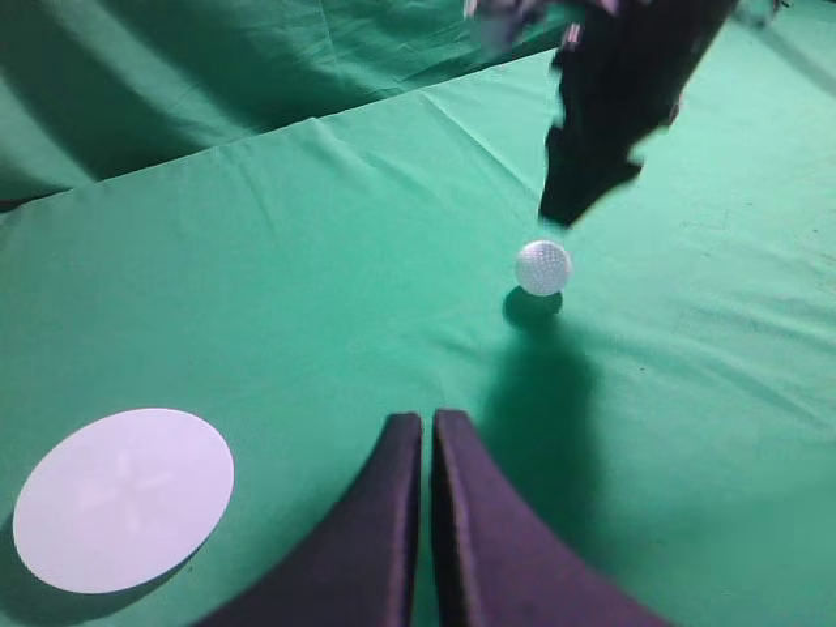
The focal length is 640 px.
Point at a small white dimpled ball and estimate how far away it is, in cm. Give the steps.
Location: (544, 261)
Endpoints: (516, 268), (571, 268)
Size in the image = 571 - 516 = 55 px
Real size ≈ 3.8 cm
Distance from the camera = focal length × real size / size in the image = 640 × 3.8 / 55 = 44.2 cm
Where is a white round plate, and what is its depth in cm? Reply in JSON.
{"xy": [132, 493], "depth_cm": 37.7}
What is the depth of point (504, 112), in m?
0.698
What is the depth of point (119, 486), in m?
0.381
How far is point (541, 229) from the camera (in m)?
0.537
